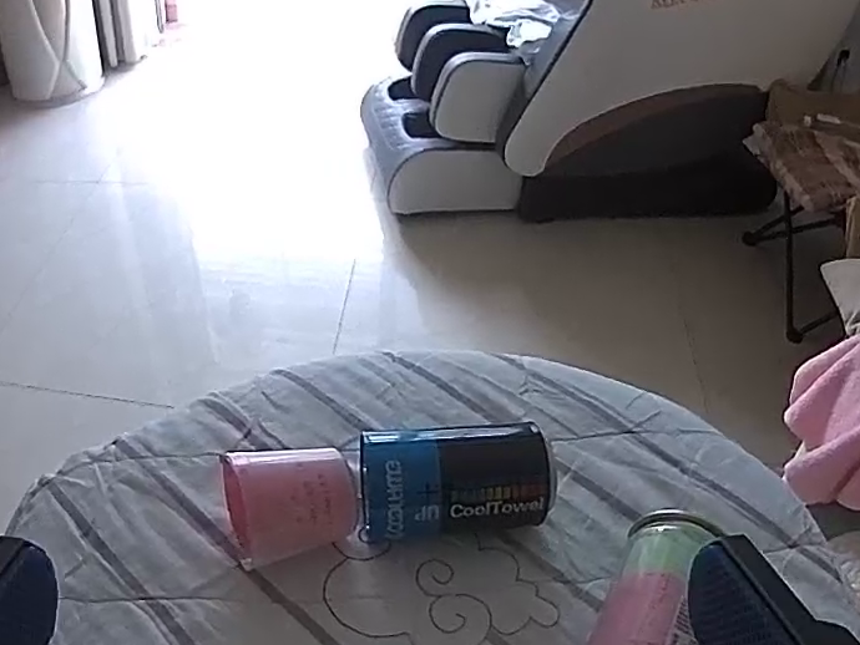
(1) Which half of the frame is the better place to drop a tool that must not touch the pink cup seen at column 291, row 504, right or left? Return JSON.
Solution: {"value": "right"}
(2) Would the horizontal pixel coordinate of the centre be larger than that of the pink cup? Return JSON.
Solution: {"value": "yes"}
